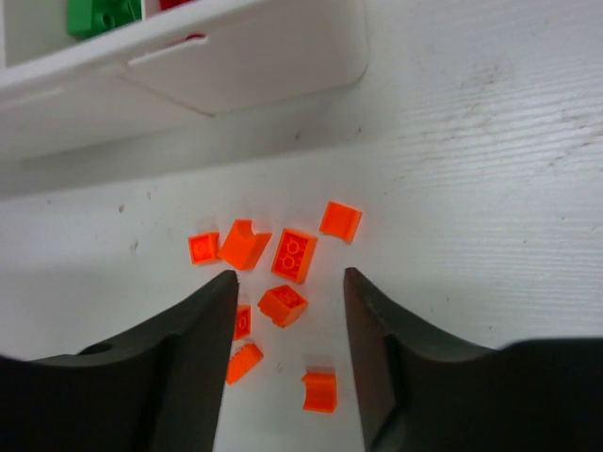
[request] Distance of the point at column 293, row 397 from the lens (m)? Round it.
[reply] 0.20 m.
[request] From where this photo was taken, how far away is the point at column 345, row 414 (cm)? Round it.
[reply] 19 cm.
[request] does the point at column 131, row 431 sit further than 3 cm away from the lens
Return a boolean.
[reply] True
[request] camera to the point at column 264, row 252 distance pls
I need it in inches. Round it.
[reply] 8 in.
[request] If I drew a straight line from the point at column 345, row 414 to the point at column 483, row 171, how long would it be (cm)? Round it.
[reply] 13 cm.
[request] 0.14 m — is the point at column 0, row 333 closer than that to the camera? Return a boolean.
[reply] False
